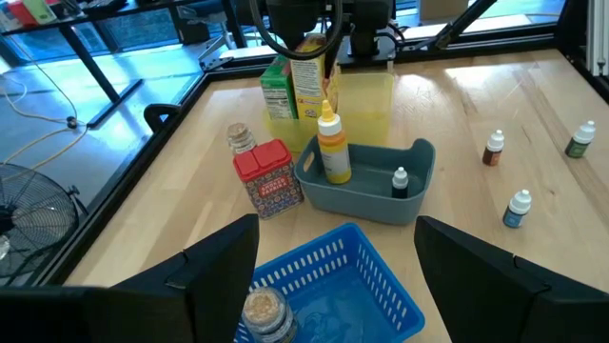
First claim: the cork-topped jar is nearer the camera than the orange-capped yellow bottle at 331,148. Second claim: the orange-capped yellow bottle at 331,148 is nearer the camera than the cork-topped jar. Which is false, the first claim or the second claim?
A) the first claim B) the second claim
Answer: B)
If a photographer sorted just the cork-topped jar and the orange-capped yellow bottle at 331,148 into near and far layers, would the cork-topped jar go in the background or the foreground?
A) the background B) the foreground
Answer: B)
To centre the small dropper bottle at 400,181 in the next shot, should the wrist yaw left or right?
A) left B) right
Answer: B)
